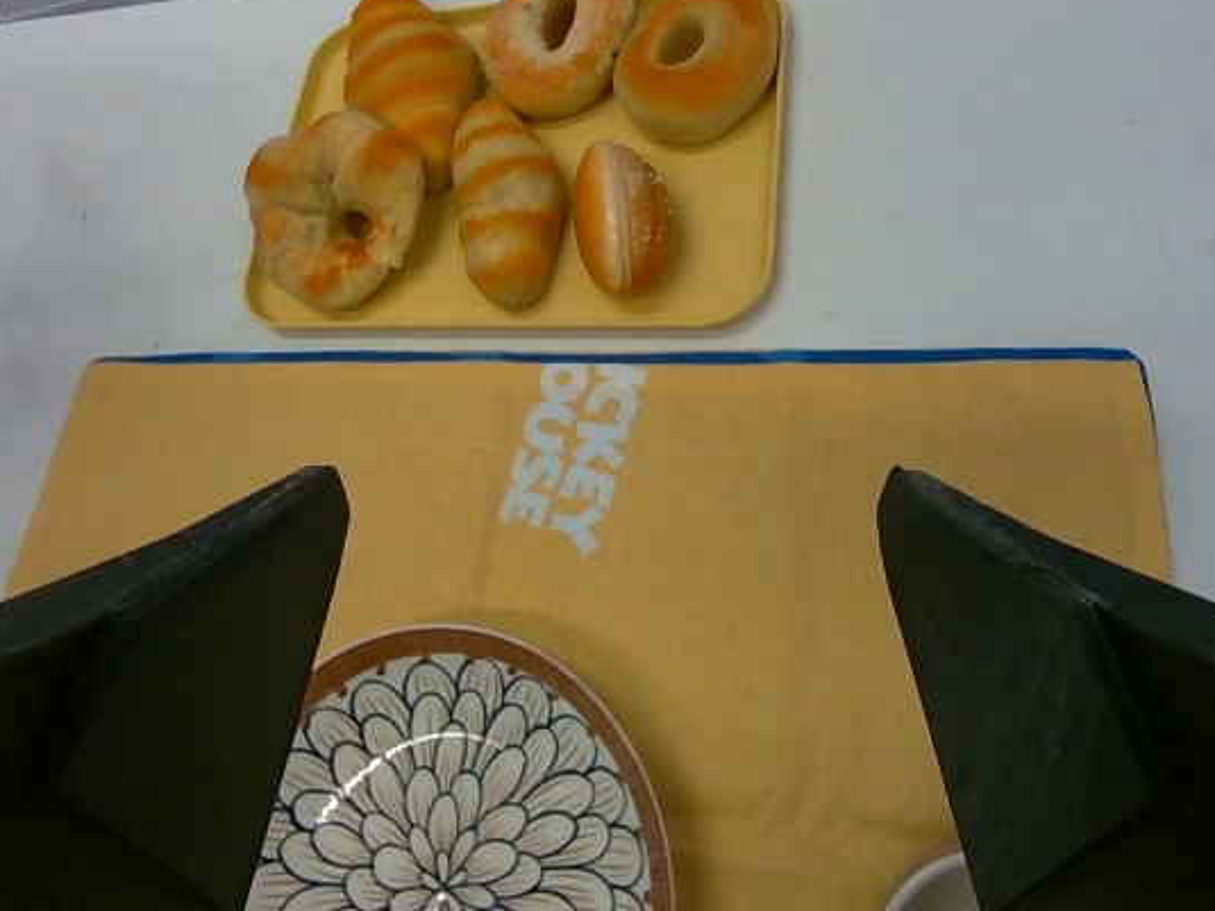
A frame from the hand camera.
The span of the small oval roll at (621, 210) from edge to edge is 4.5 centimetres.
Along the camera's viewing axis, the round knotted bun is 49.3 centimetres out.
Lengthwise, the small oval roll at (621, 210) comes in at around 7.4 centimetres.
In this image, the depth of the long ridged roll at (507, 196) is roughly 46.5 centimetres.
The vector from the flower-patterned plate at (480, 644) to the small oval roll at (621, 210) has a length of 20.6 centimetres.
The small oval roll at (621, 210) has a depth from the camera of 42.5 centimetres.
